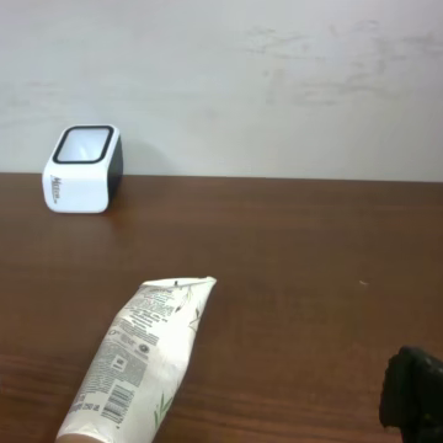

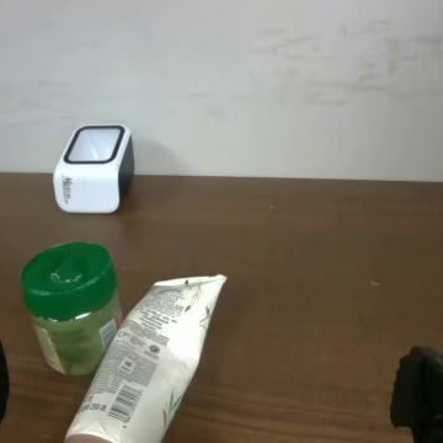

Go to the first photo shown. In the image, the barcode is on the left.
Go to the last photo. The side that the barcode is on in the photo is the left.
